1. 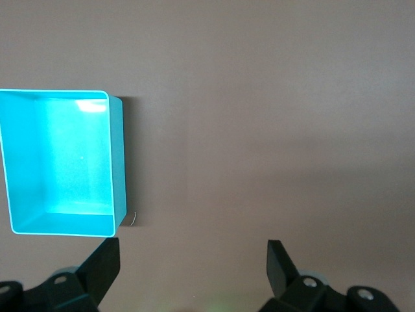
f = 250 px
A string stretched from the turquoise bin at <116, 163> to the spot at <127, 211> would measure 0.147 m.
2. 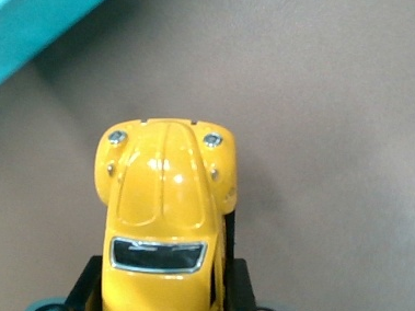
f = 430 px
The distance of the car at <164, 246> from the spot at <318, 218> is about 0.156 m.
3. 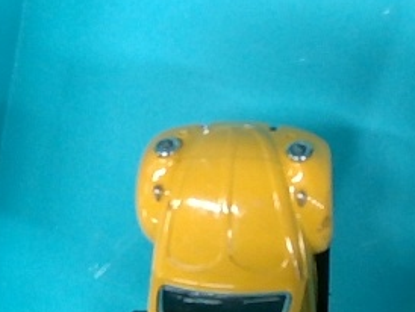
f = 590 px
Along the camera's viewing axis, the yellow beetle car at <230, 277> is 0.130 m out.
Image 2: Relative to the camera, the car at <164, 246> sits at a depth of 0.132 m.
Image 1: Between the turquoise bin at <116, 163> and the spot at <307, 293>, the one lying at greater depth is the turquoise bin at <116, 163>.
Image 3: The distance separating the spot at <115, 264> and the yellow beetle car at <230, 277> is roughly 0.114 m.
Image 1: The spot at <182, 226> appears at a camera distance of 0.661 m.
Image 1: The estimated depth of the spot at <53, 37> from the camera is 0.589 m.
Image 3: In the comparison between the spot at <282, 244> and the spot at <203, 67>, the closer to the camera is the spot at <282, 244>.
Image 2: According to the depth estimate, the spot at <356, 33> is 0.236 m from the camera.
